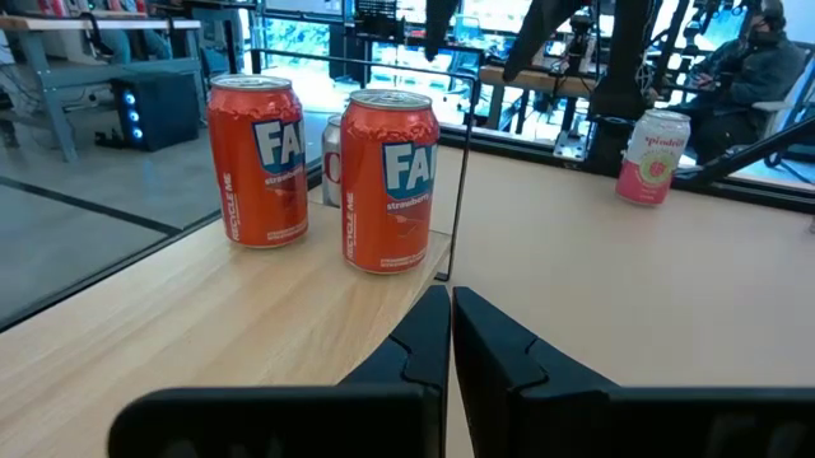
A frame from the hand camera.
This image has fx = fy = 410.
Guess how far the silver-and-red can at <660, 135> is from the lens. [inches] 22 in, roughly.
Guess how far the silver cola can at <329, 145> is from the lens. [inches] 15 in, roughly.
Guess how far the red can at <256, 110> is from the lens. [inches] 11 in, roughly.
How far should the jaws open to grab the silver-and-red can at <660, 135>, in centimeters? It's about 7 cm across.
